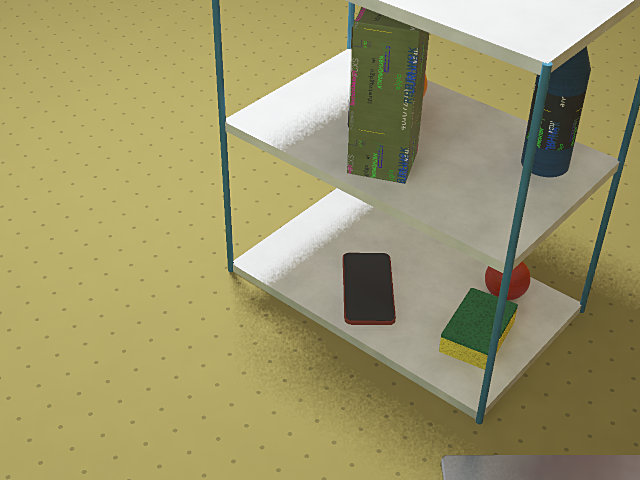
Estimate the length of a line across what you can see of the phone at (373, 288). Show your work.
Physical size ~ 7.1 cm
Edge pixels: (343, 289), (392, 288)
Size in the image = sqrt((392 - 343)**2 + (289 - 288)**2) = 49 px
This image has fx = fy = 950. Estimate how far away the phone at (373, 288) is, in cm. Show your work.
Depth = focal length * physical size / size in the image = 950 * 7.1 / 49 = 137.7 cm
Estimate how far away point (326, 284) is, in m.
1.388
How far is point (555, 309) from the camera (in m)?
1.355
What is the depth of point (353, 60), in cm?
107.3
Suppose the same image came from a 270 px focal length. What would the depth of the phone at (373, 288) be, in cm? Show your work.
Depth = focal length * physical size / size in the image = 270 * 7.1 / 49 = 39.1 cm
